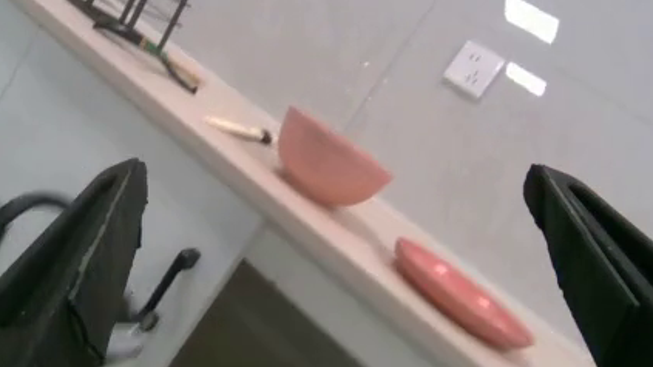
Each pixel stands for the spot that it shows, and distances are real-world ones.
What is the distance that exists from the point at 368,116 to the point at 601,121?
427 mm

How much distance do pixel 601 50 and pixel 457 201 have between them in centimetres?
37.0

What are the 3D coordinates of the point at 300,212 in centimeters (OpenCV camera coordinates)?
(-2.6, 2.7, 47.4)

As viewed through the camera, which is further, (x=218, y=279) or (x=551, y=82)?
(x=551, y=82)

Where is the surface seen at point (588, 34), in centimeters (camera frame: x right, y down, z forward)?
(47.4, -27.1, 93.5)

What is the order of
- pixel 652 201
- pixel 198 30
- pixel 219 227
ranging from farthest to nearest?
pixel 198 30, pixel 652 201, pixel 219 227

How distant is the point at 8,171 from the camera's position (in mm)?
594

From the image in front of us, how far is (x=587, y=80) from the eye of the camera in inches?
36.57

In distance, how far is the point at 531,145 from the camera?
0.950 meters

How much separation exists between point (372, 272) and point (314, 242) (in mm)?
58

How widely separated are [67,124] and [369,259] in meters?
0.380

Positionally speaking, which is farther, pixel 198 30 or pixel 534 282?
pixel 198 30

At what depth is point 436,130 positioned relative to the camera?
3.308 ft

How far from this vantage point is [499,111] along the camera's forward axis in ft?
3.195

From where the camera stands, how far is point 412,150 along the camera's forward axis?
101.9 centimetres

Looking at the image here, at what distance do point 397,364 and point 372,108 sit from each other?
0.702 meters

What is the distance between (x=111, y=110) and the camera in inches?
21.42

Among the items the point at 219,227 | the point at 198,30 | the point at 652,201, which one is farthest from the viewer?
the point at 198,30

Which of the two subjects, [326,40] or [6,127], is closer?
[6,127]

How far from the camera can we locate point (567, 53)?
0.944 metres

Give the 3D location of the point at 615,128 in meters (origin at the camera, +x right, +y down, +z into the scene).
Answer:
(0.507, -0.097, 0.908)

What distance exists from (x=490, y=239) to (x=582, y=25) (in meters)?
0.427

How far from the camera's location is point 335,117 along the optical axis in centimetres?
107.6
